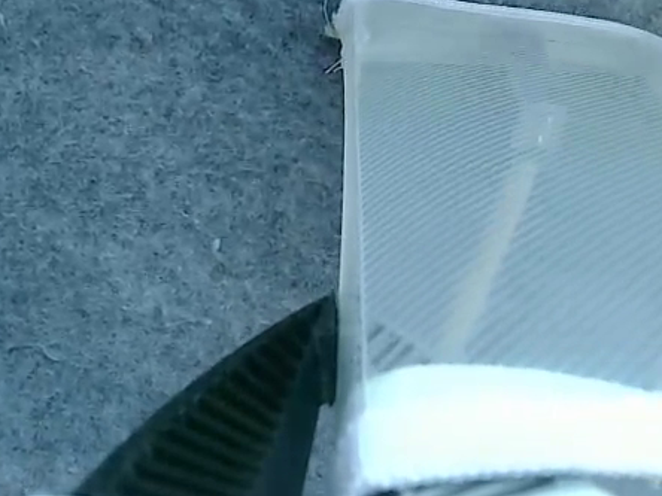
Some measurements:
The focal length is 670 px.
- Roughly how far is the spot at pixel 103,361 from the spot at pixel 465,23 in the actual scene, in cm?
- 19.8 centimetres
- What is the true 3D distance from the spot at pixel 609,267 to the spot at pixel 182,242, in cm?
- 16.3 centimetres
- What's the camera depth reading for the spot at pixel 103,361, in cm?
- 28.1 centimetres
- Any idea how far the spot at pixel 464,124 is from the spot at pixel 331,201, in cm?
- 6.1 centimetres
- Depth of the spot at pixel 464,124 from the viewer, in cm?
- 25.3 centimetres
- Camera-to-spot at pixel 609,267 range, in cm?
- 24.0 centimetres
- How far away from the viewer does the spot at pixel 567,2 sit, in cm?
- 25.9 centimetres
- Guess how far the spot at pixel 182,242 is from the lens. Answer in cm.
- 27.4 centimetres
